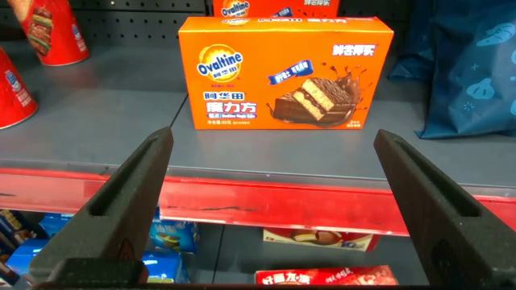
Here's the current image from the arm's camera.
How far from the blue cracker box at column 164, row 263 is the orange box at column 282, row 72? [centimetres] No need to be exact.
Answer:
42 cm
The orange box at column 282, row 72, length end to end? [centimetres] No need to be exact.
Answer:
19 cm
open gripper how much for the orange box at column 282, row 72? [centimetres] No need to be exact.
Answer:
11 cm
closer one? the blue cracker box at column 164, row 263 / the orange box at column 282, row 72
Answer:
the orange box
